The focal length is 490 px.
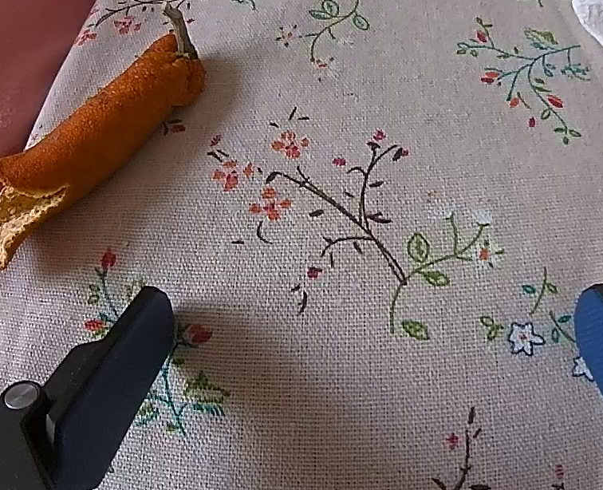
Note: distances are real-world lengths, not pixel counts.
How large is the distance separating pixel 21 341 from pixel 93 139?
6.1 centimetres

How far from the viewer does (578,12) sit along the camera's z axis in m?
0.140

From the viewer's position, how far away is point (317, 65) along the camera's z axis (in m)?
0.150

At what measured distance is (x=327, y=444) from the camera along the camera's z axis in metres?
0.105

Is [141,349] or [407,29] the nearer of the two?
[141,349]

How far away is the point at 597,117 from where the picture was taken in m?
0.128

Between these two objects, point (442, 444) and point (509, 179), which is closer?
point (442, 444)

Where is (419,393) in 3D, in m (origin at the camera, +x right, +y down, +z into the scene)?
(0.025, 0.034, 0.106)

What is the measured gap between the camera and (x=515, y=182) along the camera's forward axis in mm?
124

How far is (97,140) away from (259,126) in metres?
0.048

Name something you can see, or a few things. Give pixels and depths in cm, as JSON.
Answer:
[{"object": "orange peel", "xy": [99, 133], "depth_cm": 12.9}, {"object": "floral tablecloth", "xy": [378, 83], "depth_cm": 14.4}]

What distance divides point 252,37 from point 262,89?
25 mm

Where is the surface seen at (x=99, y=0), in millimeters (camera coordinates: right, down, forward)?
(-88, -96, 175)

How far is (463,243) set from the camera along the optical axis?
11.9 centimetres

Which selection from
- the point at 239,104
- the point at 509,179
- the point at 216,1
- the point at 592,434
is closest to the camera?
the point at 592,434

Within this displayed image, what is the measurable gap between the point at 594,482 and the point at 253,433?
79 millimetres

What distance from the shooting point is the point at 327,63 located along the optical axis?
150 mm

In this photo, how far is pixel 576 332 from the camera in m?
0.104
